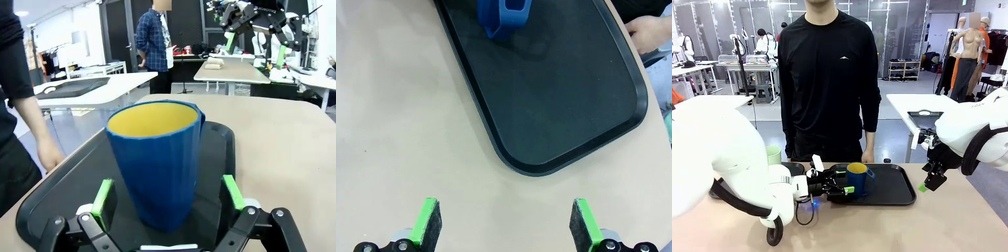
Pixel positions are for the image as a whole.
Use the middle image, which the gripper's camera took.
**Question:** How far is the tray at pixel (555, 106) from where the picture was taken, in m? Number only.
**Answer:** 0.308

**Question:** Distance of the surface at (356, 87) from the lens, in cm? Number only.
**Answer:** 26.4

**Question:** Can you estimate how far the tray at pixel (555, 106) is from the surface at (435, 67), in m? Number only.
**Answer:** 0.167

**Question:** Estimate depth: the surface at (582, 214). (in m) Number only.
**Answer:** 0.107

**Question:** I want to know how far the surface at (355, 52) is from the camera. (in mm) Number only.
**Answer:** 268

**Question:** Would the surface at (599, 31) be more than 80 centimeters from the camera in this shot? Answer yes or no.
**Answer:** No.

